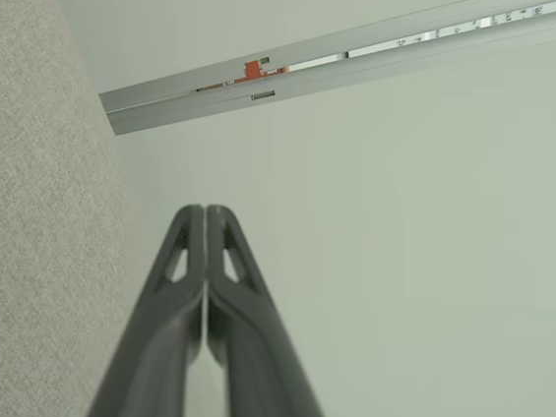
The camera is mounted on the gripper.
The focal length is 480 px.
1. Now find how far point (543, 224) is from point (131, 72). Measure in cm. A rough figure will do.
71
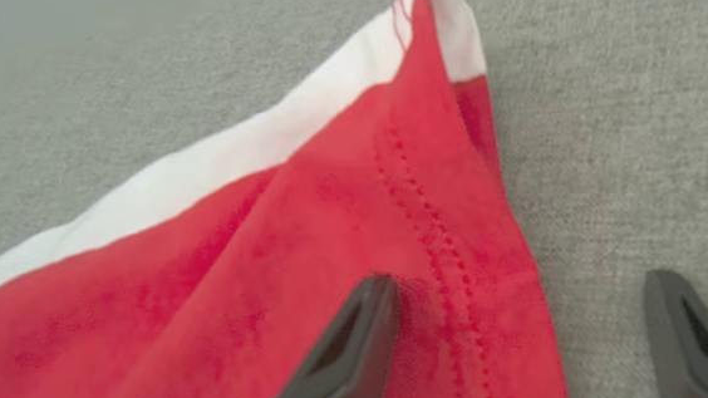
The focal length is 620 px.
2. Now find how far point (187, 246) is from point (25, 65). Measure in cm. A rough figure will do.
21
